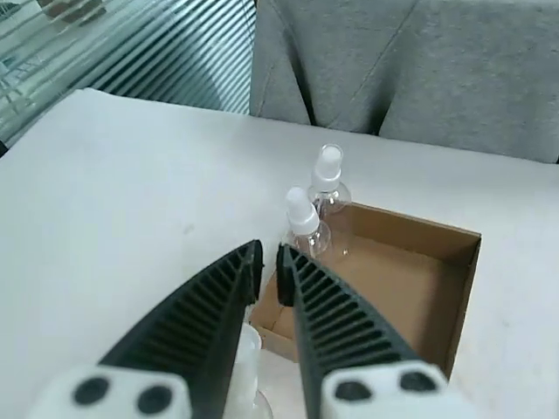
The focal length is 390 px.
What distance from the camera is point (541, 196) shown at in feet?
1.439

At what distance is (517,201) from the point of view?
1.443ft

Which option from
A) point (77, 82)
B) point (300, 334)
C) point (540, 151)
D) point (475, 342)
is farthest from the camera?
point (77, 82)

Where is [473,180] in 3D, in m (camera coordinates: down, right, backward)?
(-0.035, 0.222, -0.471)

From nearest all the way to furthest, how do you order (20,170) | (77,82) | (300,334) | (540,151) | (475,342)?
(300,334)
(475,342)
(540,151)
(20,170)
(77,82)

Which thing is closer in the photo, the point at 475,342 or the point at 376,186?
the point at 475,342

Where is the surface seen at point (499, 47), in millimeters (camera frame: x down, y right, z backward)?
(-161, 210, -391)

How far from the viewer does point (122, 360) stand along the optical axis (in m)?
0.082

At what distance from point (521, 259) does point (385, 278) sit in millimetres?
133

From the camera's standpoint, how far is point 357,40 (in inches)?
17.49

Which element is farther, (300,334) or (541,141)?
(541,141)

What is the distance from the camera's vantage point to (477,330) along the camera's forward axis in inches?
13.86

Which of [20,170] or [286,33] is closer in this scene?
[286,33]

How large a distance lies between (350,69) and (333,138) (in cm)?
11.9

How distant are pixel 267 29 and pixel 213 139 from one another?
205mm

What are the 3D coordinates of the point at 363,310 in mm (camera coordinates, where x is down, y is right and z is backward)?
(26, 20, -104)

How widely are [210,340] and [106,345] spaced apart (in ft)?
1.215

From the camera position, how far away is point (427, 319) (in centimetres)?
36.3

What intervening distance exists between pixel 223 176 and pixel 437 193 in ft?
0.935

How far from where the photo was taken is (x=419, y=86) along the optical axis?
0.457 m

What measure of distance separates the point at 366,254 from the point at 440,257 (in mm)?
74

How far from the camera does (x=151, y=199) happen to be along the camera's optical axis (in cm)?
54.9

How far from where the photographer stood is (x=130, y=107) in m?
0.738
